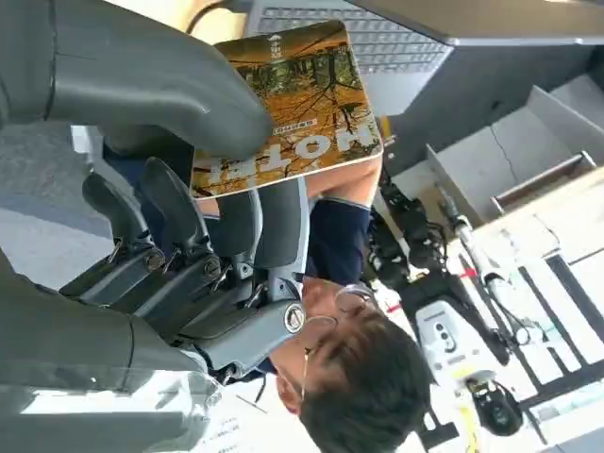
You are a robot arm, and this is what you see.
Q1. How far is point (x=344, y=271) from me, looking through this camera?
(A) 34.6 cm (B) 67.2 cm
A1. B

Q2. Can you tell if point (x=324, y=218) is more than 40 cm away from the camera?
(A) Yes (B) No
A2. A

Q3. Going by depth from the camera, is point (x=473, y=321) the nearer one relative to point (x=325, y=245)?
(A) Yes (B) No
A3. B

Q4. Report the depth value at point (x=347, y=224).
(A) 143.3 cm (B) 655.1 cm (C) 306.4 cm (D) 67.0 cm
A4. D

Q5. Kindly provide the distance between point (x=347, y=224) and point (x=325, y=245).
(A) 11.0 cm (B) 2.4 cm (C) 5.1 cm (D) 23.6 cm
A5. C

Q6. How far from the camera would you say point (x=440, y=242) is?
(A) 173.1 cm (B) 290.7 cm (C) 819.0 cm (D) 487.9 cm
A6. A

